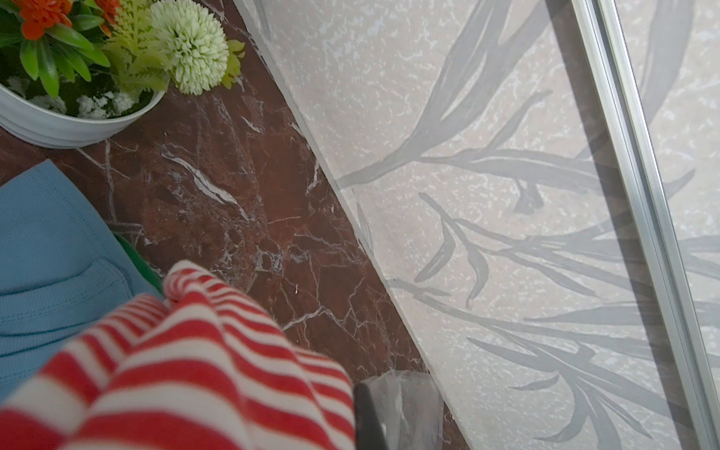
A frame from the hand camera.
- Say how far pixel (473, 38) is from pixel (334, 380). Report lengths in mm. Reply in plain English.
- Somewhere around 413 millimeters.
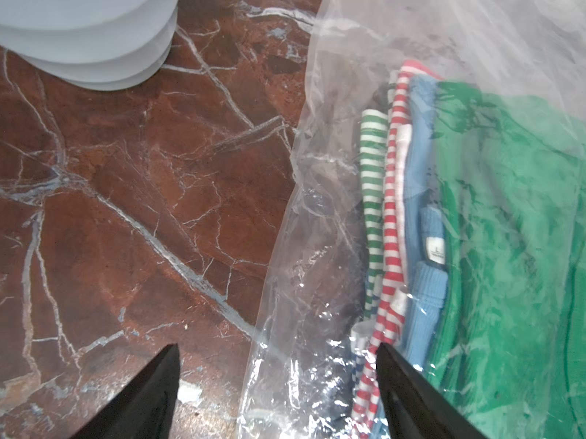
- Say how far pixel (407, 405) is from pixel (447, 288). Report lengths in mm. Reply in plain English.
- Somewhere around 95 millimeters.
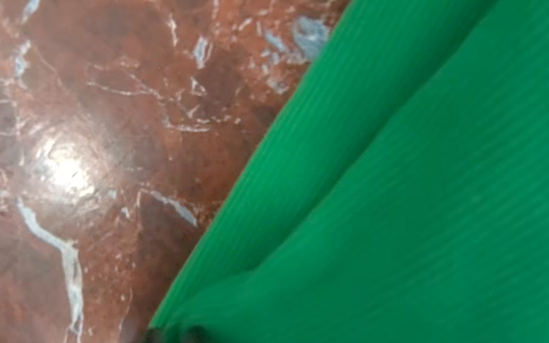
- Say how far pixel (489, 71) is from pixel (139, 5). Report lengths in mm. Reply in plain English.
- Somewhere around 77 millimeters.
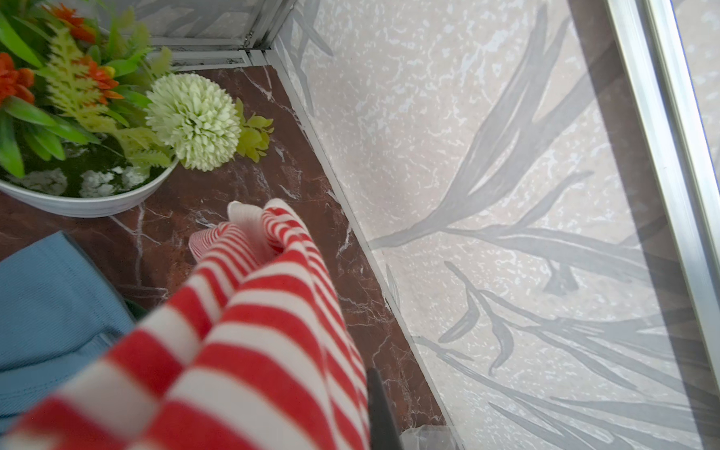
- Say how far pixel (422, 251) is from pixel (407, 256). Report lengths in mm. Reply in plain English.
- Somewhere around 33 millimeters.
